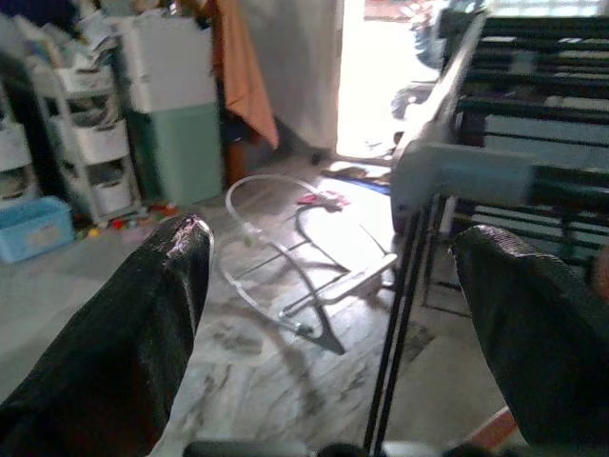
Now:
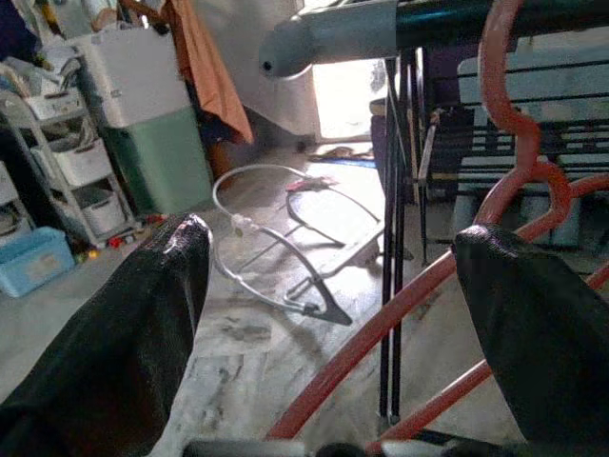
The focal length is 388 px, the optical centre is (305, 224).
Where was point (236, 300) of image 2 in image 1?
[231, 307]
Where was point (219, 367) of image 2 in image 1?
[205, 374]
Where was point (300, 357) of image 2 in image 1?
[287, 378]
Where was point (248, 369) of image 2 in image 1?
[234, 382]
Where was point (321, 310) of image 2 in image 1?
[315, 334]
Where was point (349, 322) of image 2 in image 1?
[341, 351]
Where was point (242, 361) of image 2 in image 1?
[229, 372]
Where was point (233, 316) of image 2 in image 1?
[226, 323]
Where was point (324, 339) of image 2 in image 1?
[314, 364]
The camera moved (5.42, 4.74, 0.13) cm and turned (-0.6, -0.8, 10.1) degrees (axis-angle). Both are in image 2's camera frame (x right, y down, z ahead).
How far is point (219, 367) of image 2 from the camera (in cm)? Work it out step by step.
Same point in image 1: (205, 374)
Lens distortion: small
With the camera's turn undone = (205, 374) rotated by (0.6, 0.8, -10.1) degrees = (238, 384)
Disparity in x = 238 − 219 = 19 px
Pixels from centre = 238 − 305 = -67 px
Depth = (focal length × move right − pixels from centre × move ahead) ÷ disparity = (388 × 5.42 − (-67) × 0.13) ÷ 19 = (2102.96 − (-8.71)) ÷ 19 = 2111.67 ÷ 19 = 111.1 cm
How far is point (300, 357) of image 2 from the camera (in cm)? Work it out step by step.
Same point in image 1: (287, 378)
Lens distortion: small
With the camera's turn undone = (287, 378) rotated by (0.6, 0.8, -10.1) degrees = (319, 374)
Disparity in x = 319 − 300 = 19 px
Pixels from centre = 319 − 305 = 14 px
Depth = (focal length × move right − pixels from centre × move ahead) ÷ disparity = (388 × 5.42 − 14 × 0.13) ÷ 19 = (2102.96 − 1.82) ÷ 19 = 2101.14 ÷ 19 = 110.6 cm
